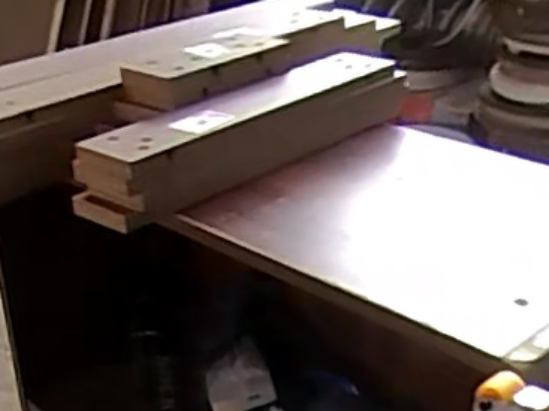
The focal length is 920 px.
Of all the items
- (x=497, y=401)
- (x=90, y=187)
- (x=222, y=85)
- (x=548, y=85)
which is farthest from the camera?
(x=548, y=85)

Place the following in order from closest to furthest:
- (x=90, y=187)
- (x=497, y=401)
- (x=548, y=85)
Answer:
(x=497, y=401) < (x=90, y=187) < (x=548, y=85)

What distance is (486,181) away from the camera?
98.9cm

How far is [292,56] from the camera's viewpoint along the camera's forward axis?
1.09 metres

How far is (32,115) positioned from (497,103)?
2124 millimetres

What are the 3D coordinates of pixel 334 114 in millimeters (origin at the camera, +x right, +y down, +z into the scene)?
(69, -104, 1059)

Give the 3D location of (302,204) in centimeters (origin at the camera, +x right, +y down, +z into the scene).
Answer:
(2.8, -0.1, 90.9)

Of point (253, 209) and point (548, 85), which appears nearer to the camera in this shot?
point (253, 209)

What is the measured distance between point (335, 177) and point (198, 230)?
0.596 feet

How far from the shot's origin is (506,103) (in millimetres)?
2754

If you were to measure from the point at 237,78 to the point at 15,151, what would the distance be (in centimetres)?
25.3

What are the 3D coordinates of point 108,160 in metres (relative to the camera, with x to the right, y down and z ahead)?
(-0.153, -0.041, 0.849)

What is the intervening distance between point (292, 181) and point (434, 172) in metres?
0.17

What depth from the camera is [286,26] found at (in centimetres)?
128.1

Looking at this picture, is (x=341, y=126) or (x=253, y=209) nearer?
(x=253, y=209)

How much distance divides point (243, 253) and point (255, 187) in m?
0.11

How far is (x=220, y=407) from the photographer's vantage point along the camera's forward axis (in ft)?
4.05

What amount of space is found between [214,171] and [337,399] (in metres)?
0.49

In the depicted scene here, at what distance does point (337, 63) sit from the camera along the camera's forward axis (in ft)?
3.67

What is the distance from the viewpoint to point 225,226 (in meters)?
0.87

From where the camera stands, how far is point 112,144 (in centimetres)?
86.7

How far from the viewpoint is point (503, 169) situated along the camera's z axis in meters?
1.00
